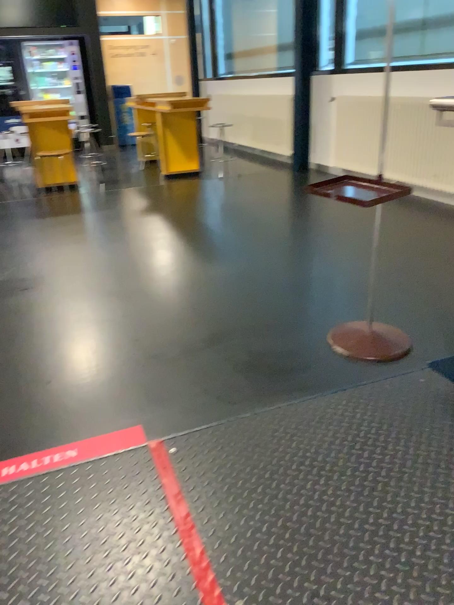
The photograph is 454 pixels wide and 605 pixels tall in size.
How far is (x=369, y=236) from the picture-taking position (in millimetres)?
3604

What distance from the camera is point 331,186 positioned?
6.66ft

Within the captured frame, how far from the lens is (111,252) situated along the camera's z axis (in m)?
3.53

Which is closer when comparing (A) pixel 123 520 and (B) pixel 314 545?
(B) pixel 314 545

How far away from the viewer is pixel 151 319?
8.23ft

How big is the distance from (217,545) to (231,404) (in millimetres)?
617

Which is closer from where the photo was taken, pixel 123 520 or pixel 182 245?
pixel 123 520

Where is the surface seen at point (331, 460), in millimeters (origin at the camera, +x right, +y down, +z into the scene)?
(321, 504, 1535)

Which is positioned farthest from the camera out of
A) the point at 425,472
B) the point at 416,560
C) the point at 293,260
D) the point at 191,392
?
the point at 293,260

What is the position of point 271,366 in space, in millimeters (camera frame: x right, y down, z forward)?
(188, 288, 2055)

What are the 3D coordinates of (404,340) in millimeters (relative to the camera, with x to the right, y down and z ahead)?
(770, 192, 2172)

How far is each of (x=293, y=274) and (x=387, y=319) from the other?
75cm

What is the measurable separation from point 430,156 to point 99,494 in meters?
3.95

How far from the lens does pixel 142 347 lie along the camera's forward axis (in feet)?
7.38

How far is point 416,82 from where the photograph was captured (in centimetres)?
441

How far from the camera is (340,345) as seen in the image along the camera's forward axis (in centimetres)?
215

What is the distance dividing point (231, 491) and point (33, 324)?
1520 millimetres

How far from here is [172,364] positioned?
6.91ft

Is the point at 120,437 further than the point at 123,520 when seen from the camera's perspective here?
Yes

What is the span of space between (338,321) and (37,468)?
57.0 inches

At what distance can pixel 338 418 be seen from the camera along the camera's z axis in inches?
68.1

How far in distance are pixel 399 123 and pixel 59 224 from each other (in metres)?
3.19

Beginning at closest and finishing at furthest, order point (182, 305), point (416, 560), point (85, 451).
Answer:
point (416, 560) → point (85, 451) → point (182, 305)
